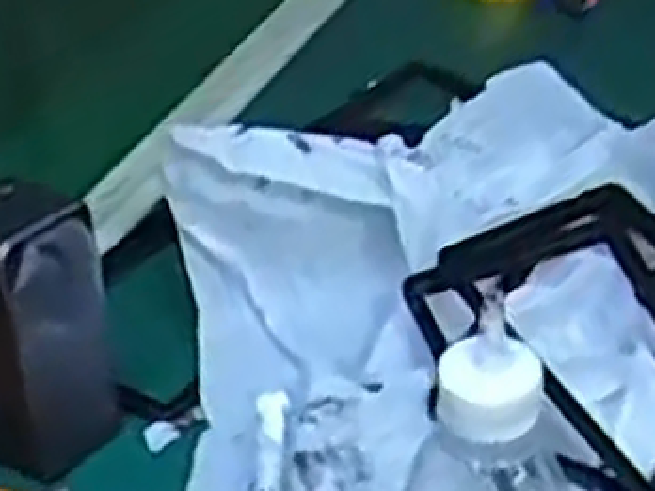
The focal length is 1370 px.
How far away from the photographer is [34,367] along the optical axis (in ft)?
2.017

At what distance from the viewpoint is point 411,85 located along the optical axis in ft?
3.201

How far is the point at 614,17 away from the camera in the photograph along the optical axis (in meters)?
1.024

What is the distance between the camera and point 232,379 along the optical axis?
2.254 feet

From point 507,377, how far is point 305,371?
27.5cm

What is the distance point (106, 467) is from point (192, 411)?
5.0 cm

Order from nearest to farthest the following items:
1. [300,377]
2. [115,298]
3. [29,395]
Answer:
1. [29,395]
2. [300,377]
3. [115,298]

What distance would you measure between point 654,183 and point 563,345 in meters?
0.103

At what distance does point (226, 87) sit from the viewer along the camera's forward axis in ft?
3.185

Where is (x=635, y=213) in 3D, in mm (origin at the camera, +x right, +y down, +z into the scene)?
(158, -17, 695)

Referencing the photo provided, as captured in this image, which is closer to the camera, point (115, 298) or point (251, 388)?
point (251, 388)

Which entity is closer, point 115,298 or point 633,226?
point 633,226

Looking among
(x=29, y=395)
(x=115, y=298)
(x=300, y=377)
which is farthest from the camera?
(x=115, y=298)

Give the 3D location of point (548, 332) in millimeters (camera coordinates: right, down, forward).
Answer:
(107, 42, 655)

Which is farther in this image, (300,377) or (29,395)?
(300,377)

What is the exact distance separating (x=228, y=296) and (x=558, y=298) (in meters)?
0.168

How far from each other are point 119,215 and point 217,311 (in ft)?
0.541

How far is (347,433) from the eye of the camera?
60.5cm

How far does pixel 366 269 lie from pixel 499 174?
8.5 cm

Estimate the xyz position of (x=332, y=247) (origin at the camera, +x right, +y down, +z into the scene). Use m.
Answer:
(0.003, 0.001, 0.717)

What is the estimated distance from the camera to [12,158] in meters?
1.159

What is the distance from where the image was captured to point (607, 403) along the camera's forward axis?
62.1 centimetres

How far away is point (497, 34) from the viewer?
1064 mm
